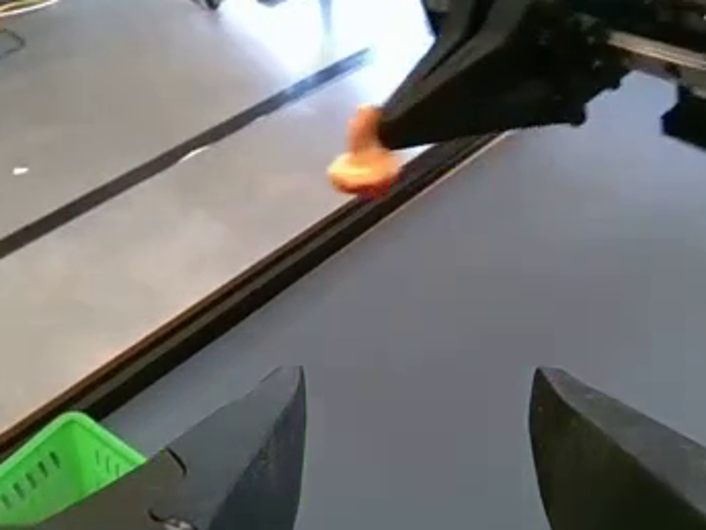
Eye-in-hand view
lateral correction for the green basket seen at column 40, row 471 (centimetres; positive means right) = -16.8
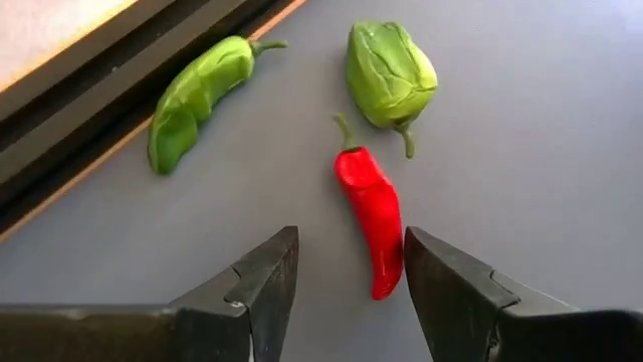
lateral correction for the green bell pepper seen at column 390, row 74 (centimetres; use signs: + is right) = 1.2
